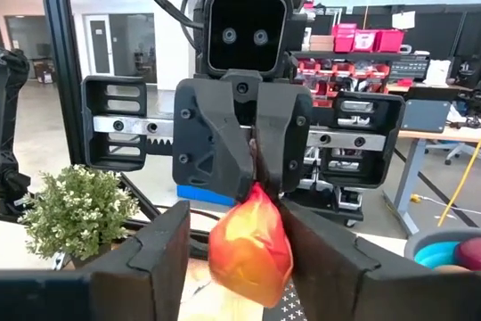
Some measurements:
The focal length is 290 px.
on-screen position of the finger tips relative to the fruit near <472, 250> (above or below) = above
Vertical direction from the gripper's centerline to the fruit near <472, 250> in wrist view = down
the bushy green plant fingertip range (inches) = 16.3
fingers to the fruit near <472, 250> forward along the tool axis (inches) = 6.1
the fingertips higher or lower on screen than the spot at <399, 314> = higher
